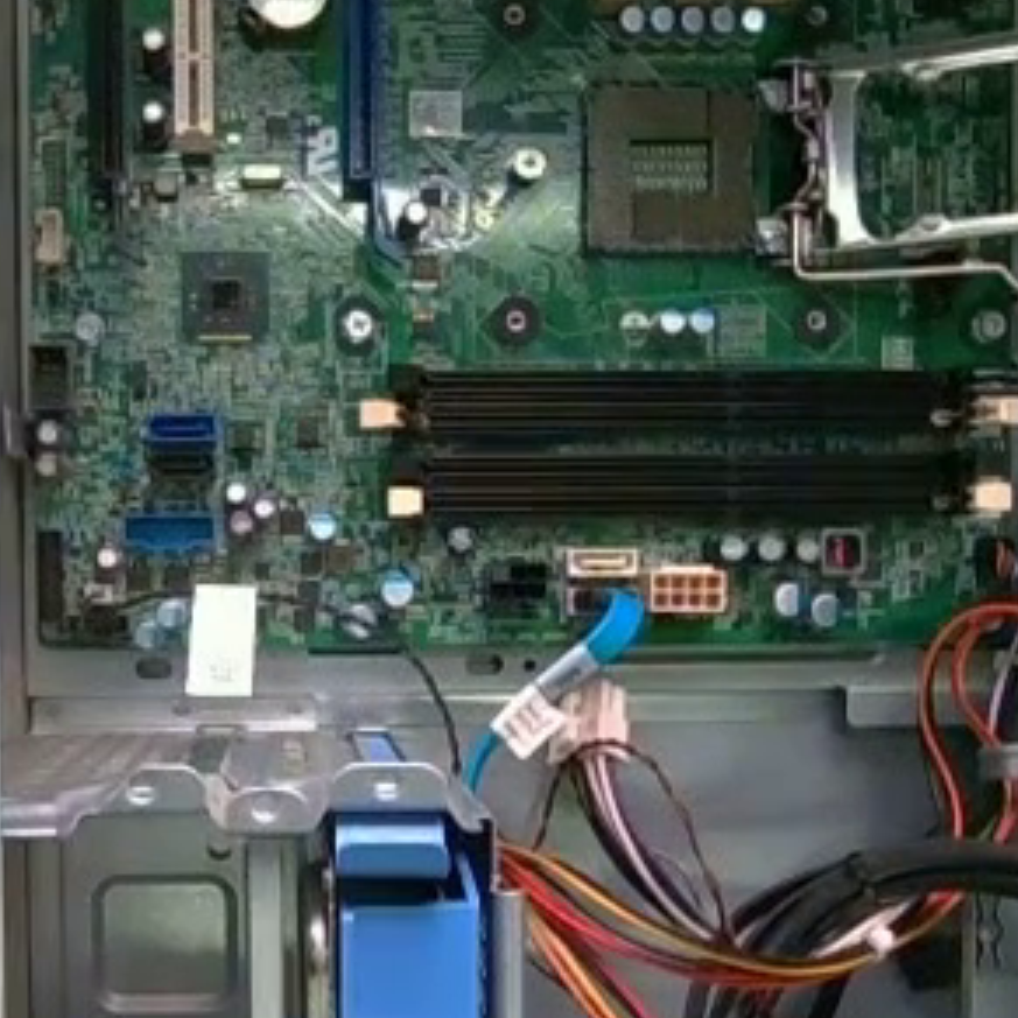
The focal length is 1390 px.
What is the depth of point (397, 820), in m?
0.207
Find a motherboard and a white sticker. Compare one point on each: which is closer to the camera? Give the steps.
Motherboard: pixel (505, 271), depth ≈ 34.4 cm
White sticker: pixel (225, 620), depth ≈ 28.7 cm
Compare the depths: 28.7 < 34.4
Closer to the camera: white sticker
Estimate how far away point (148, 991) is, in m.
0.364
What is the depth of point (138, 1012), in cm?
36.4
